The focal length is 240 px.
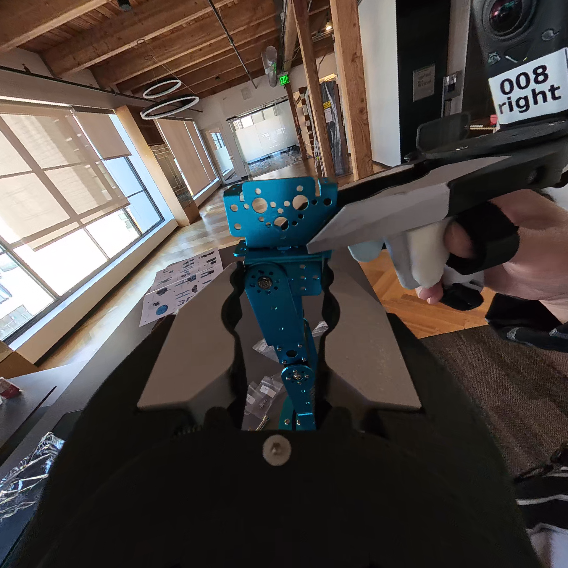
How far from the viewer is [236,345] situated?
0.08 metres

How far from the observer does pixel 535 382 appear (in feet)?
3.89

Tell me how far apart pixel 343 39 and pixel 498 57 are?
2.73 metres

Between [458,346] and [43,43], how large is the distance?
6470 mm

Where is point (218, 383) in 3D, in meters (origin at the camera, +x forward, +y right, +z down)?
(0.068, -0.019, 0.028)

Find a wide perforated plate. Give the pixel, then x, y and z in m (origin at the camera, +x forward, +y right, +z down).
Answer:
[276, 215], at (0.122, -0.004, -0.035)

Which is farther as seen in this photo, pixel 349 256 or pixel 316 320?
pixel 349 256

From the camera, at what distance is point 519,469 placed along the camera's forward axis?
94.3cm

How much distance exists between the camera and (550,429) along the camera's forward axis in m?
1.02

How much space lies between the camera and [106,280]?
12.963ft

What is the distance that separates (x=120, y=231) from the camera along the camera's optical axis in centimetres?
486.3

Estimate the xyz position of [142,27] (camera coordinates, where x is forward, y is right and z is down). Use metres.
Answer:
(3.614, -2.151, -3.888)

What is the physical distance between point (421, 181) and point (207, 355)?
4.76 inches

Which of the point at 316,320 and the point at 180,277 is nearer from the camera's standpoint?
the point at 316,320

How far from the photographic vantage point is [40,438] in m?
0.47

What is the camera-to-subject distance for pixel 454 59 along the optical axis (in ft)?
12.68

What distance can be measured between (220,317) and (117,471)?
50 millimetres

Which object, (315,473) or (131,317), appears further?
(131,317)
